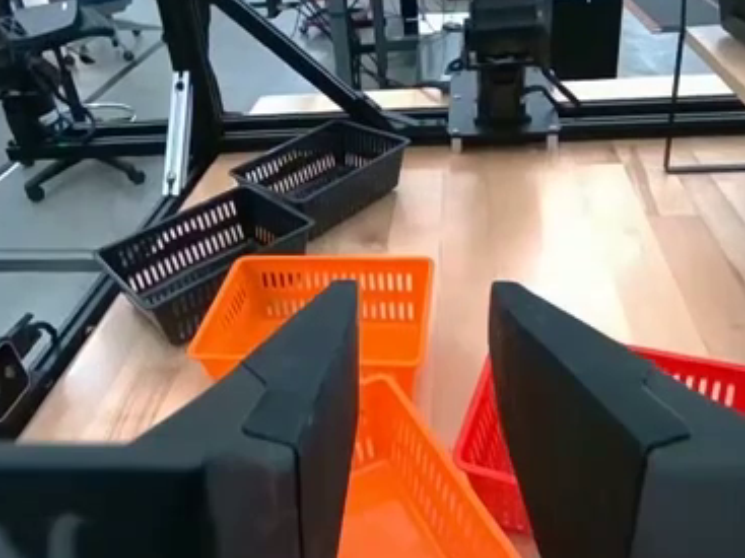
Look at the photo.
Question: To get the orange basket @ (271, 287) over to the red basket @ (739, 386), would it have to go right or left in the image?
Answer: right

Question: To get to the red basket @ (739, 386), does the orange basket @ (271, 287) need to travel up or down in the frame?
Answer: down

